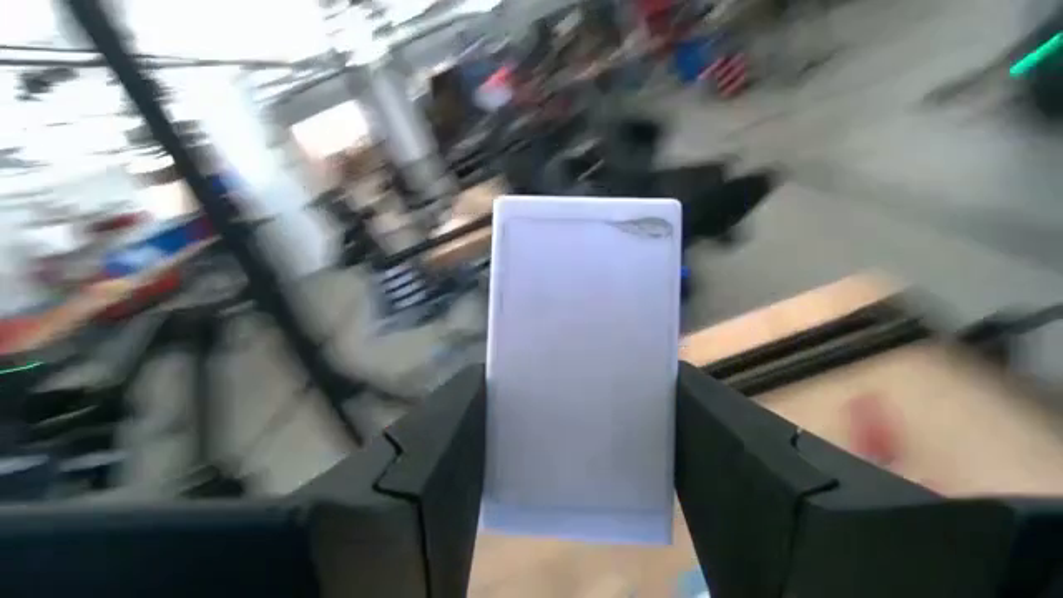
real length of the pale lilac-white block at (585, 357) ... 6.0cm.
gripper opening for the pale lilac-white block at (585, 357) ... 3.4cm.
